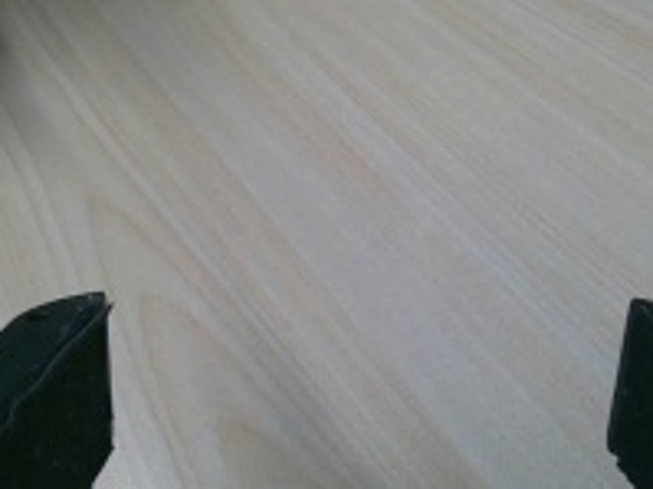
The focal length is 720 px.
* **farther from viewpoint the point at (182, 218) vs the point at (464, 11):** point at (464, 11)
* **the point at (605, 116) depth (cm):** 19.1
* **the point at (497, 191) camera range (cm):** 18.2
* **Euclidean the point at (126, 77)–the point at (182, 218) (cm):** 6.8
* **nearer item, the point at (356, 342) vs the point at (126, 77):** point at (356, 342)
